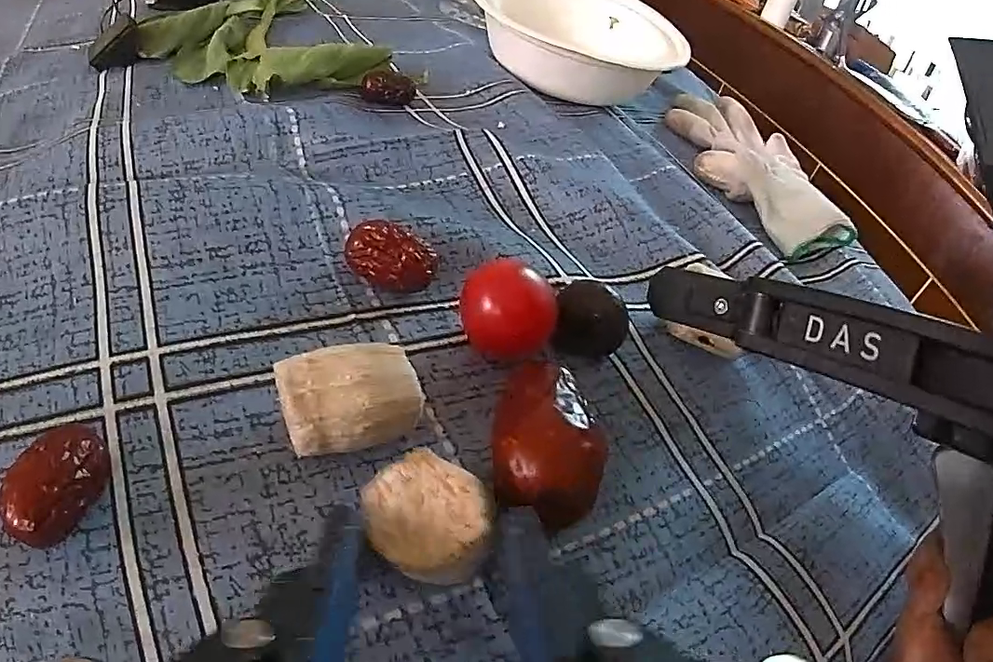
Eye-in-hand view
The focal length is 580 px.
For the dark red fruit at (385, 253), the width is 0.030 m.
